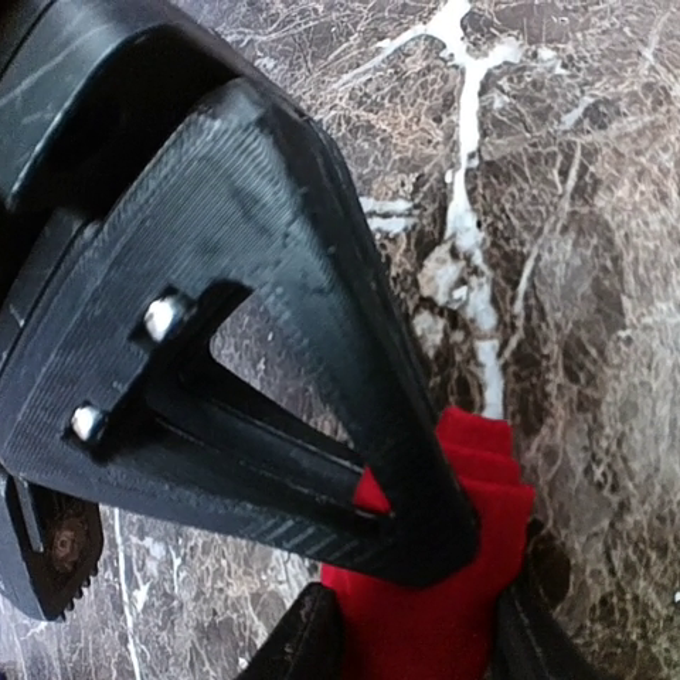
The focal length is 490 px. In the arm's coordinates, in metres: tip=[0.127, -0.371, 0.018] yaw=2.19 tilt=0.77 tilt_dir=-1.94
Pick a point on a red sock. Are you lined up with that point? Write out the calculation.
Red sock: at (405, 633)
Going straight down, the gripper lands at: (414, 596)
Error right in the image ≈ 0.003 m
Error up in the image ≈ -0.005 m
Image right, in the arm's axes = (cos(yaw), sin(yaw)) = (cos(2.19), sin(2.19)) = (-0.580, 0.814)
Image up, in the arm's axes = (-sin(yaw), cos(yaw)) = (-0.814, -0.580)
Move = error right × image right + error up × image up = 0.003 × (-0.580, 0.814) + (-0.005) × (-0.814, -0.580) = (0.002, 0.005) m
Target = tip + move = (0.127, -0.371) + (0.002, 0.005) = (0.129, -0.366) m
Distance to move = √(0.002² + 0.005²) = 0.005 m
Lined up (within 0.02 m)? 0.005 < 0.02, so yes
